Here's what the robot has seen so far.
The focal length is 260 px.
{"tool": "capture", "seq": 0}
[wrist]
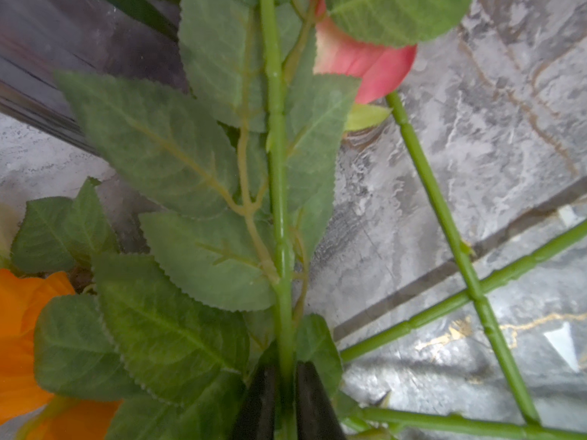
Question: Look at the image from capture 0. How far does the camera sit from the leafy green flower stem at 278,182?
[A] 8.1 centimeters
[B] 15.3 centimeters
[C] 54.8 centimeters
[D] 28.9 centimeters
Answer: A

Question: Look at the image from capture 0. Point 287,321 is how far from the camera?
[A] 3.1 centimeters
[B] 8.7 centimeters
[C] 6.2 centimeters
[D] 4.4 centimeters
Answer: B

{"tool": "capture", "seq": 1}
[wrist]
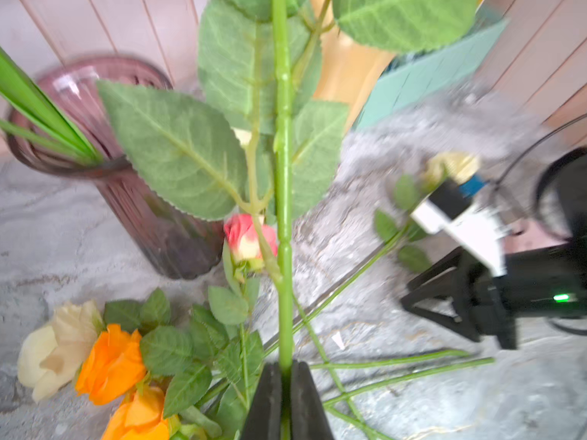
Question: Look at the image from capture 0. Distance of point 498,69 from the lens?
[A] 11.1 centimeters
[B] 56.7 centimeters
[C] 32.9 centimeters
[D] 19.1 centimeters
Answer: A

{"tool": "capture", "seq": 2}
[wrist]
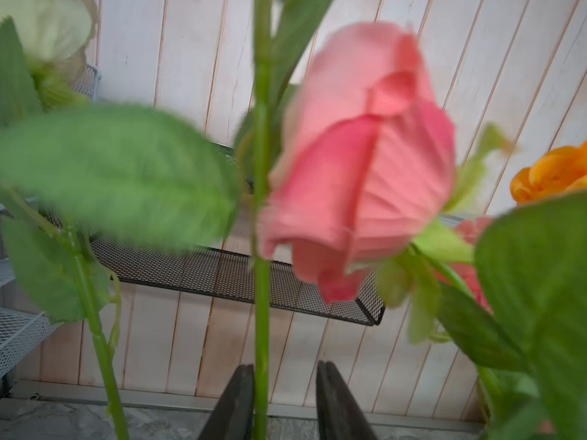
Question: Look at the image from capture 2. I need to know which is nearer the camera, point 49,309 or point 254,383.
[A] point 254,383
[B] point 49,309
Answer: A

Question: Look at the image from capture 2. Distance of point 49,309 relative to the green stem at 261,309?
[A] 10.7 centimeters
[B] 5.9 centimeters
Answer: A

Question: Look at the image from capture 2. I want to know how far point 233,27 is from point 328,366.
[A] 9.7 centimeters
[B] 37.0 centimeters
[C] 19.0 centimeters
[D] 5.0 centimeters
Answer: B

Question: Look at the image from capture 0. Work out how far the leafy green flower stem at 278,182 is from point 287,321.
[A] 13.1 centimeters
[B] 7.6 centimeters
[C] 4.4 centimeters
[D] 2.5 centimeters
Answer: C

